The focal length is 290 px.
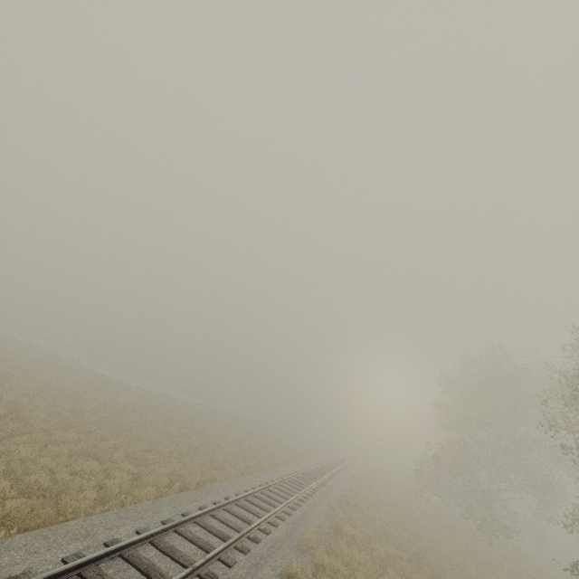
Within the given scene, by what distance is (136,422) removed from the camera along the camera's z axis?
20750 millimetres

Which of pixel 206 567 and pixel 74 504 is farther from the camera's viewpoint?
pixel 74 504

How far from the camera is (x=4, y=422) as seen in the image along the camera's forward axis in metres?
11.8

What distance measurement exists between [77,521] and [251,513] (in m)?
6.65

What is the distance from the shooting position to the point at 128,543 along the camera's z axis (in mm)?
6859

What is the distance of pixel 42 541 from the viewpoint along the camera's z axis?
648 centimetres

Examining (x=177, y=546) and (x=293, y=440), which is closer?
(x=177, y=546)

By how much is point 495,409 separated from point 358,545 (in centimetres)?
2242

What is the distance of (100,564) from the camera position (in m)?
6.25

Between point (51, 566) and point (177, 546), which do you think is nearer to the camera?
point (51, 566)

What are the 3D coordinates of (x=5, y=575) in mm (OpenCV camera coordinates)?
(-5052, 5100, 5156)

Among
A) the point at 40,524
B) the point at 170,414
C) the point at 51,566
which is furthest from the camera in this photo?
the point at 170,414

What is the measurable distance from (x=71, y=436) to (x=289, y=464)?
64.8 ft

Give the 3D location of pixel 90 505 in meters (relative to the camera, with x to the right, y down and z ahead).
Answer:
(-6.09, 6.62, 8.88)

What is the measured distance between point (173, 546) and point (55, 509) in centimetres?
334

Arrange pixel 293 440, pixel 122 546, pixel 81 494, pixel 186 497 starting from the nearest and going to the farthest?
pixel 122 546 → pixel 81 494 → pixel 186 497 → pixel 293 440

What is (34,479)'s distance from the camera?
28.8 feet

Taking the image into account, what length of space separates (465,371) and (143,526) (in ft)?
114

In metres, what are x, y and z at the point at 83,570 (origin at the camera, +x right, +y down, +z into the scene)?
(-4.13, 5.64, 5.81)
